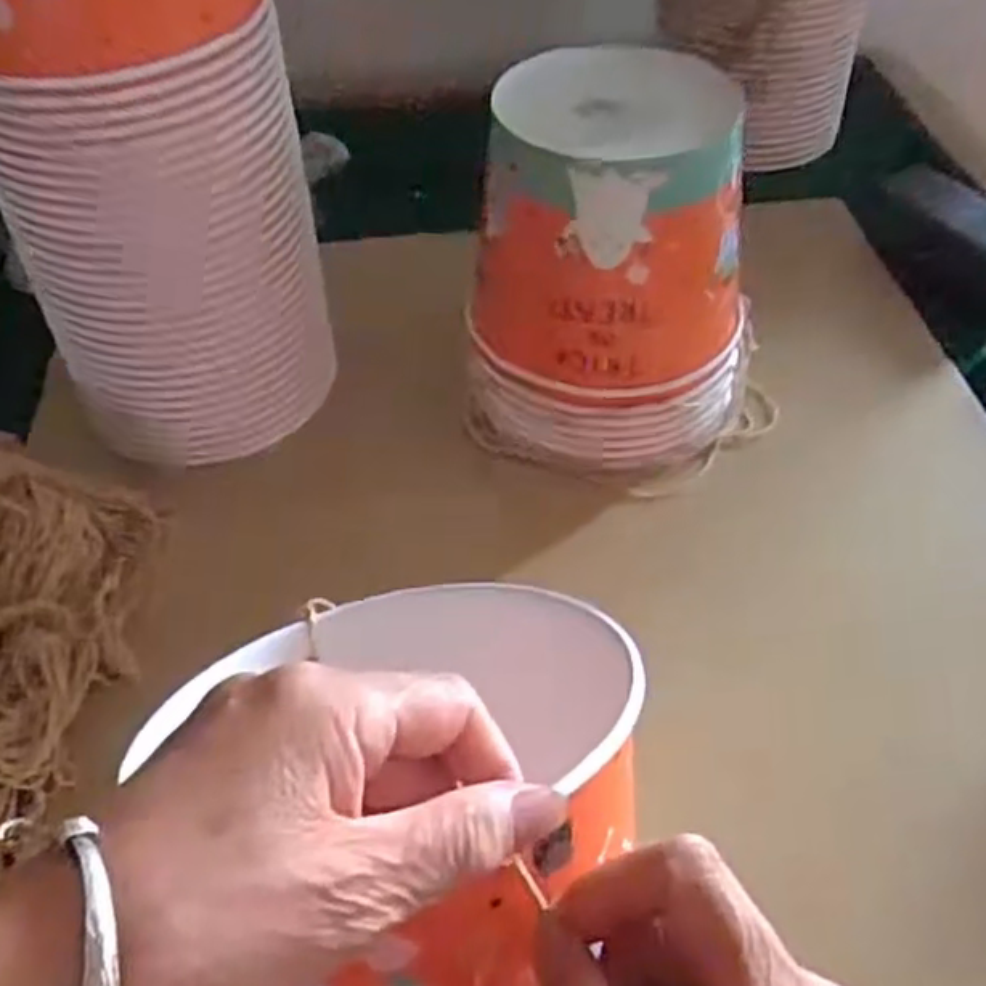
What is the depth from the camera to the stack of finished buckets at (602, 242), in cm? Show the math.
Opposite edges: (637, 45), (637, 497)
Real span across the view ≈ 25.5 cm
Span in the image = 497 - 45 = 452 px
Focal length ≈ 1020 px
Depth = focal length · real span / span in the image = 1020 · 25.5 / 452 = 57.5 cm
